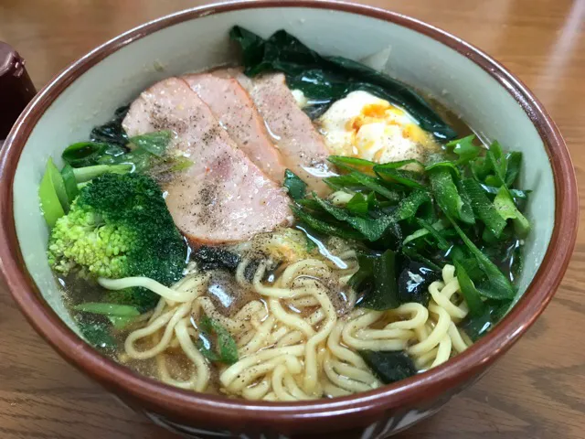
Q: Where along the depth axis is the green leafy vegetable at (330,75), counting from the camera? A rough figure will do. Tell me briefly.
A: Depth: 33 centimetres.
Q: How far do you reckon the green leafy vegetable at (330,75) is from the poached egg at (373,130)? A rough figure will do. Tell me briefly.
A: Close to 4 centimetres.
Q: From the camera, how far is the poached egg? A rough figure will do. Answer in a sentence.
A: It's about 30 centimetres away.
